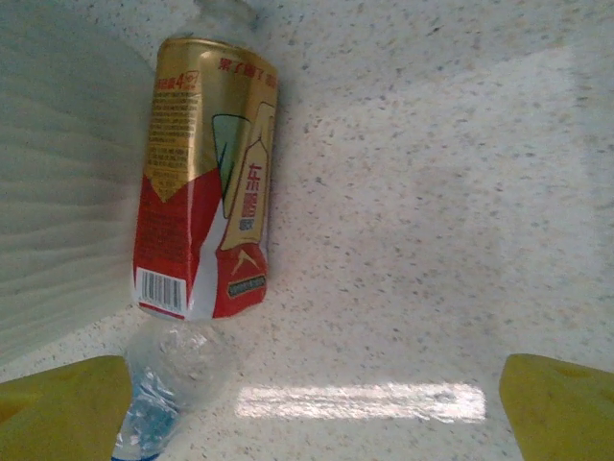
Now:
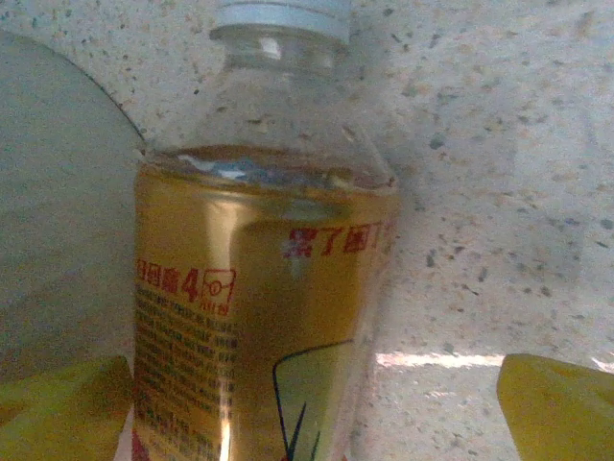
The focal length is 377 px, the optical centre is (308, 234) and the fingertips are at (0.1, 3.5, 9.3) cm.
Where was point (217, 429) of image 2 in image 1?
[186, 143]
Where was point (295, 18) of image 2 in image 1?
out of view
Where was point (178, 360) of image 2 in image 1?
[171, 119]
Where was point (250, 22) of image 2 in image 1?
out of view
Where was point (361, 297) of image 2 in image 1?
[253, 100]
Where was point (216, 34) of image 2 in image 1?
[195, 1]
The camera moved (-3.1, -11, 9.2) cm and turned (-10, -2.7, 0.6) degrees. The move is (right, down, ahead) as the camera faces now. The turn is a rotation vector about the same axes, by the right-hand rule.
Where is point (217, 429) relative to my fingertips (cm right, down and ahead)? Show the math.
In image 1: (186, 143)
Lens distortion: small
Without the rotation = (186, 143) rotated by (10, 2.7, -0.6) degrees = (197, 73)
Disparity in y = 73 − 429 = -356 px
Pixels from centre = 73 − 234 = -161 px
Depth = (focal length × move down − pixels from centre × move ahead) / disparity = (377 × (-11) − (-161) × 9.2) / (-356) = (-4147 − (-1481.2)) / (-356) = -2665.8 / (-356) = 7.5 cm
Right of the camera = (x − centre x) × depth / focal length = (217 − 308) × 7.5 / 377 = -1.8 cm
Down from the camera = (y − centre y) × depth / focal length = (429 − 234) × 7.5 / 377 = 3.9 cm
Offset = (right, down, depth) − fingertips = (-1.8, 3.9, 7.5) − (0.1, 3.5, 9.3) = (-1.9, 0.4, -1.8) cm
Between the fingers? yes
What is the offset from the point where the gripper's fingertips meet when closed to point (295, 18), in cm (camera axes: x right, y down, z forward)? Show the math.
In image 1: out of view, so can't triangulate
Depth ≈ 7.4 cm
Right of the camera = (x − centre x) × depth / focal length = (295 − 308) × 7.4 / 377 = -0.3 cm
Down from the camera = (y − centre y) × depth / focal length = (18 − 234) × 7.4 / 377 = -4.2 cm
Offset = (right, down, depth) − fingertips = (-0.3, -4.2, 7.4) − (0.1, 3.5, 9.3) = (-0.4, -7.7, -1.9) cm
Between the fingers? no
